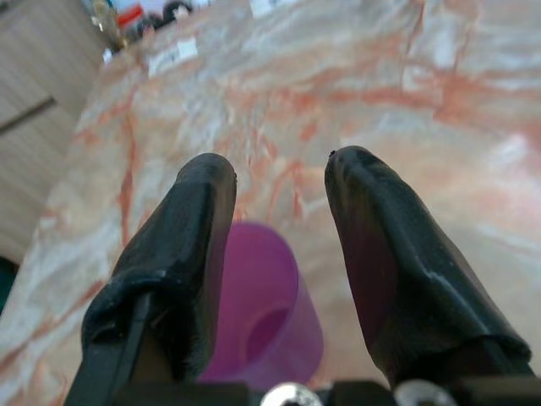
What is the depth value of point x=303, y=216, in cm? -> 27.1
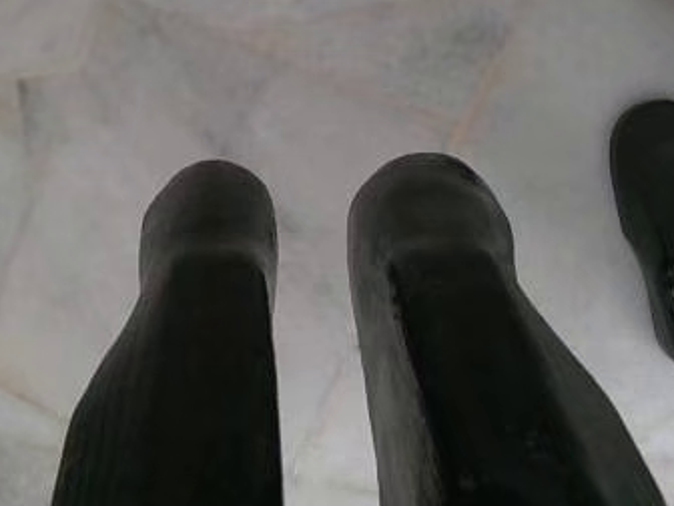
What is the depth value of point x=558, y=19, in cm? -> 59.0
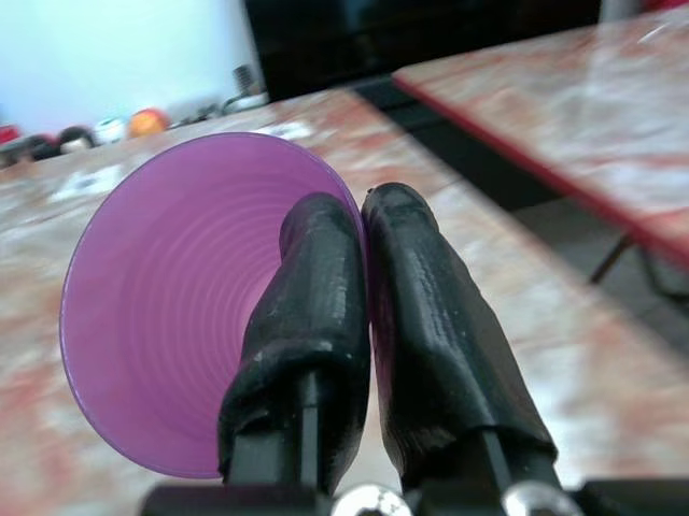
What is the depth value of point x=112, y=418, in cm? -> 9.2
